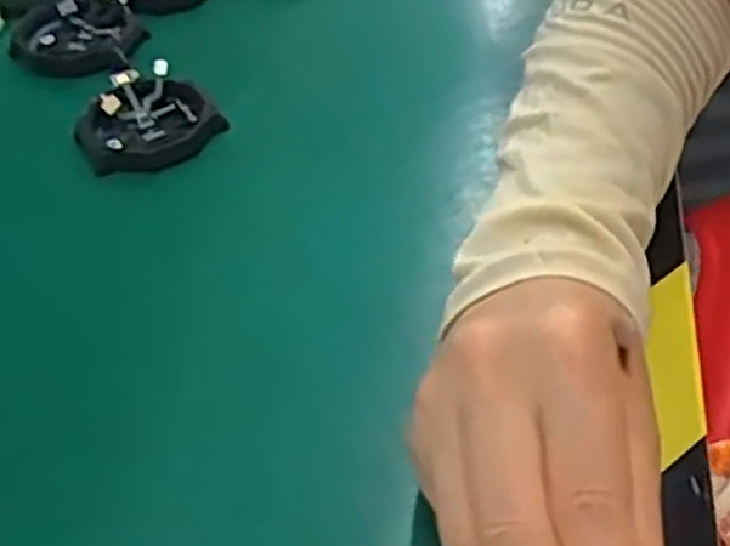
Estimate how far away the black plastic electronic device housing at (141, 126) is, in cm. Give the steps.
Edges: (75, 127), (228, 127)
Physical span: about 6.0 cm
Span in pixels = 228 - 75 = 153 px
Focal length: about 930 px
Distance from the camera = focal length * physical span / span in pixels = 930 * 6.0 / 153 = 36.5 cm
